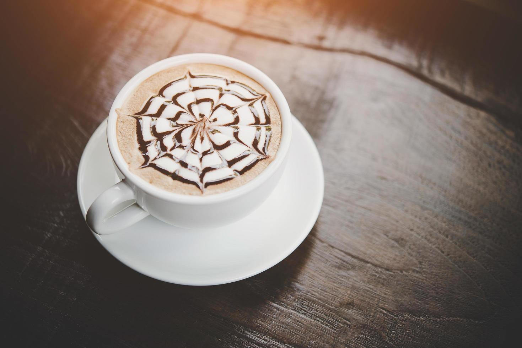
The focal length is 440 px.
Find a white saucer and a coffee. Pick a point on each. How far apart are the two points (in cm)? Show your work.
White saucer: pixel (219, 242), depth ≈ 26.0 cm
Coffee: pixel (198, 129), depth ≈ 24.9 cm
Offset across the image ≈ 6.7 cm
Depth offset = 26.0 - 24.9 = 1.1 cm
Straight-line distance = √(offset across the image² + depth offset²) = √(6.7² + 1.1²) = 6.8 cm
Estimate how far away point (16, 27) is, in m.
0.360
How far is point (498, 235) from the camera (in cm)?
29.8
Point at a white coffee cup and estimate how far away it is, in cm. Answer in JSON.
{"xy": [180, 203], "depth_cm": 22.3}
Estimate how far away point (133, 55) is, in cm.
35.5
